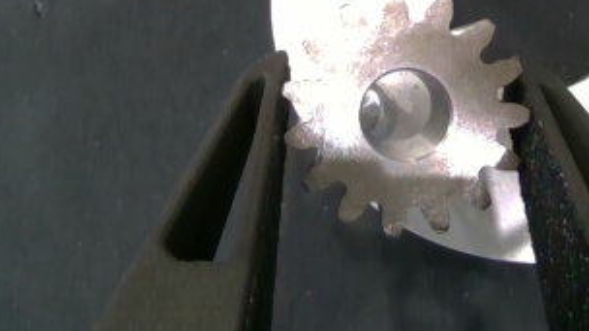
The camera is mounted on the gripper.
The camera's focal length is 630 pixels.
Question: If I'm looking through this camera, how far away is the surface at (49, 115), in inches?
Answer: Roughly 7.2 in

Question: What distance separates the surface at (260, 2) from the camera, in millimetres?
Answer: Roughly 173 mm

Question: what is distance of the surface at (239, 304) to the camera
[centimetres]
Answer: Roughly 7.3 cm

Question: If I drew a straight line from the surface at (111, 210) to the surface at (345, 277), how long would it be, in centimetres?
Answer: Roughly 6.8 cm

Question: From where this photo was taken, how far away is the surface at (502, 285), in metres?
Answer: Roughly 0.170 m

